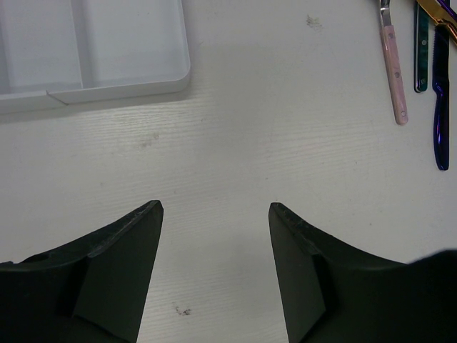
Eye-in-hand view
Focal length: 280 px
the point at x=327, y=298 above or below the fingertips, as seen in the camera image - Below.
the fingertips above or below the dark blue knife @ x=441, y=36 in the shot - Below.
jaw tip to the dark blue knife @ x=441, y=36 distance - 37.5 cm.
